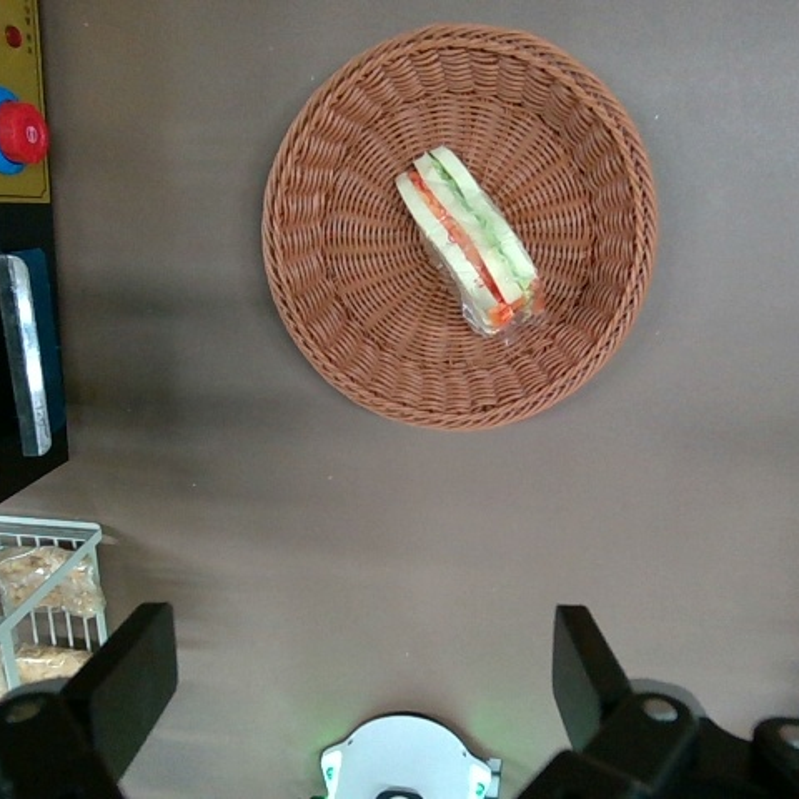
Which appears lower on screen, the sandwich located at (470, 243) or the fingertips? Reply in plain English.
The fingertips are lower in the picture.
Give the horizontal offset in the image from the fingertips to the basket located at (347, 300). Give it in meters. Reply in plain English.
For the fingers to line up with the basket located at (347, 300), the hand should shift 0.045 meters left.
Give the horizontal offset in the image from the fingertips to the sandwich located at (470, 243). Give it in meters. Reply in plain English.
For the fingers to line up with the sandwich located at (470, 243), the hand should shift 0.050 meters right.
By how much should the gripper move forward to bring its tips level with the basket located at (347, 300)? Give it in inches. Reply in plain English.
The fingertips would draw level with the basket located at (347, 300) after a forward move of 15.7 inches.
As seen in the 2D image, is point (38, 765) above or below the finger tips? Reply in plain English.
In the 2D image, point (38, 765) is below the finger tips.
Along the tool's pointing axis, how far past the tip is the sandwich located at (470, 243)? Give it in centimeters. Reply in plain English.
To be level with the sandwich located at (470, 243), the gripper must still advance 29.9 centimeters.
